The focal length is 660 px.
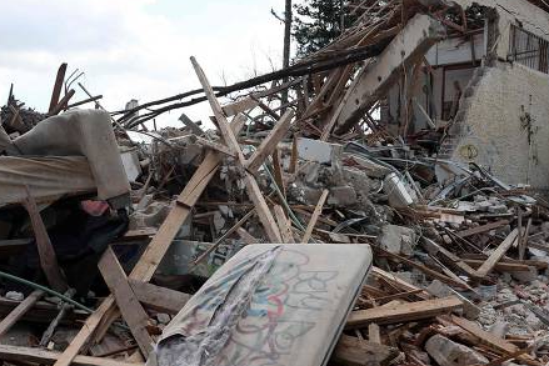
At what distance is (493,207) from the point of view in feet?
32.8

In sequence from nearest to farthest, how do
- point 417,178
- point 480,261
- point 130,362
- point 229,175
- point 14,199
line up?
1. point 130,362
2. point 14,199
3. point 229,175
4. point 480,261
5. point 417,178

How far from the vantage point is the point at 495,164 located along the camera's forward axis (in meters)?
12.6

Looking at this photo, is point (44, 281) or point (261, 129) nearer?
point (44, 281)

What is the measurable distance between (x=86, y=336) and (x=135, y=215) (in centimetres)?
186

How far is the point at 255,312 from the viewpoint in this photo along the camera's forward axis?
3.58 meters

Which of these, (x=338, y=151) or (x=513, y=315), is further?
(x=338, y=151)

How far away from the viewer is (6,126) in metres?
6.24

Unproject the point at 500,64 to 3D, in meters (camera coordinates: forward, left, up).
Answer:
(12.41, -4.24, 2.22)

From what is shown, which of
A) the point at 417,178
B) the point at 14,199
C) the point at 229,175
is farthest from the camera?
the point at 417,178

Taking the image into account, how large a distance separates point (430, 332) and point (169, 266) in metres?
2.37

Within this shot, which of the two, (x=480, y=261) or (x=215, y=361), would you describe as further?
(x=480, y=261)

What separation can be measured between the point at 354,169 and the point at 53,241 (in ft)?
15.4

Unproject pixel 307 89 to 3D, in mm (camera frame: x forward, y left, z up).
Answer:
(12901, -633, 1809)

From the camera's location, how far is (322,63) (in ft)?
37.6

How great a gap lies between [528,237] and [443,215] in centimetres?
156

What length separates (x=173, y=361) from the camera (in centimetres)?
330

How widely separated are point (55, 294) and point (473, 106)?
29.2ft

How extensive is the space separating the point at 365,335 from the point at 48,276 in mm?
2477

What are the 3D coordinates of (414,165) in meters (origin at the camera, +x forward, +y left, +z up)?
(11.17, -2.36, 0.29)

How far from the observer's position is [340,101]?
39.8 ft

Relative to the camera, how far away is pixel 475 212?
32.4ft

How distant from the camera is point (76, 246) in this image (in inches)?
205
